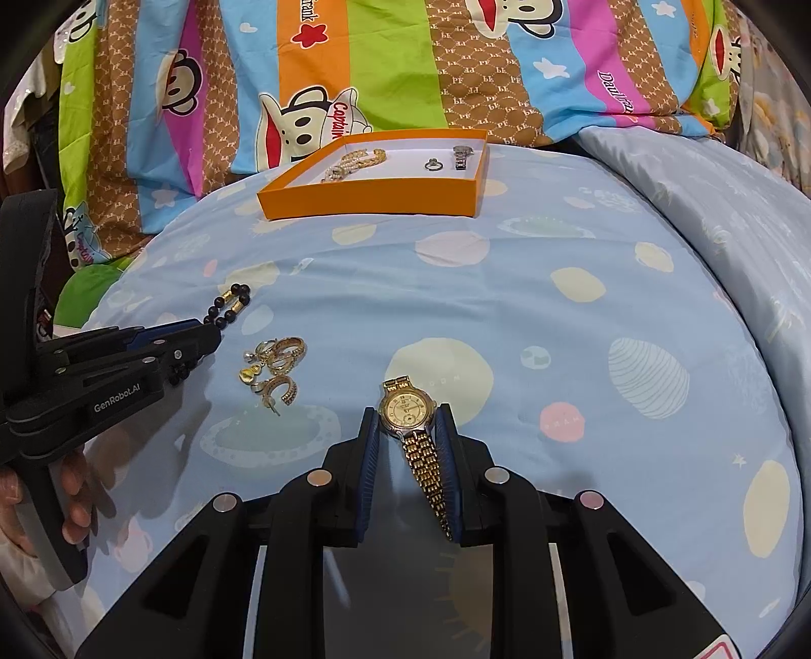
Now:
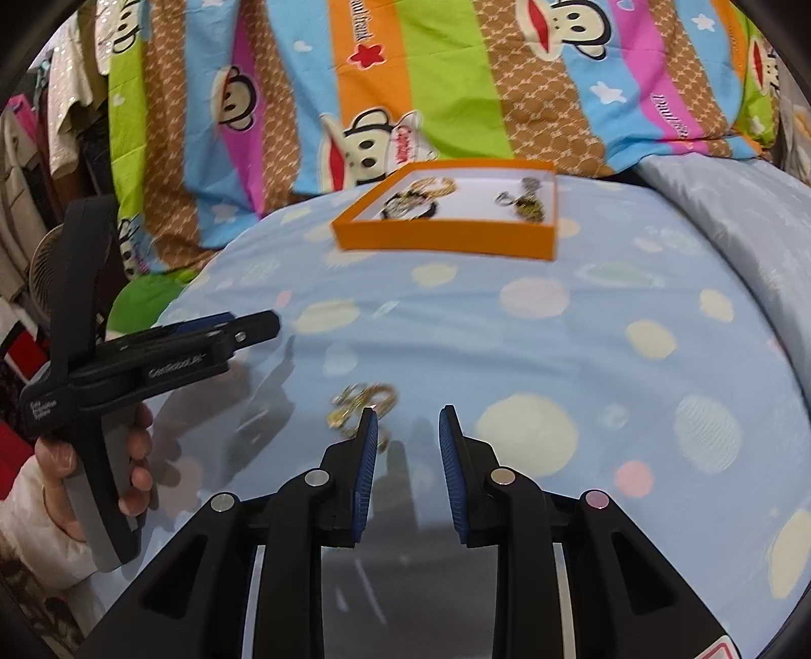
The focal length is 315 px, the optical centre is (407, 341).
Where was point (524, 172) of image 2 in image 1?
[456, 141]
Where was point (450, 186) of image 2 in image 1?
[380, 156]
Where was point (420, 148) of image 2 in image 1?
[356, 123]
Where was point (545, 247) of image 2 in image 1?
[467, 202]
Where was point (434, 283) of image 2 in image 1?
[352, 241]
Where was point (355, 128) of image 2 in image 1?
[293, 106]
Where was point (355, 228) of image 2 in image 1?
[279, 195]
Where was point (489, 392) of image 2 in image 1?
[399, 337]
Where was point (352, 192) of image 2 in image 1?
[284, 167]
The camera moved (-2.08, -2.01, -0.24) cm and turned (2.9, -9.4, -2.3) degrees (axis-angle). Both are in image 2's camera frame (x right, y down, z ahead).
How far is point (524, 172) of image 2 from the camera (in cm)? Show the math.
Same point in image 1: (456, 141)
Lens distortion: too large to triangulate
Estimated depth ≈ 34.9 cm
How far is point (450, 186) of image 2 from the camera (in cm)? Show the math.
Same point in image 1: (380, 156)
Lens distortion: too large to triangulate
Estimated depth ≈ 36.3 cm
